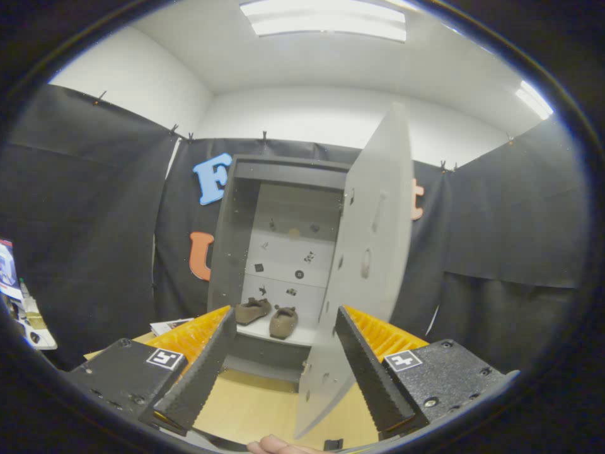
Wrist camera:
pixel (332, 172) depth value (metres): 0.582
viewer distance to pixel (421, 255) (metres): 0.983
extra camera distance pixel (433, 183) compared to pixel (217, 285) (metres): 0.426
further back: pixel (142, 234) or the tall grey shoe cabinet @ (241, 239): pixel (142, 234)
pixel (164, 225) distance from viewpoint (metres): 1.069
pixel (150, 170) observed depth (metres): 0.955
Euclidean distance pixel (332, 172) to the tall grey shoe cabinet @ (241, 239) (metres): 0.441
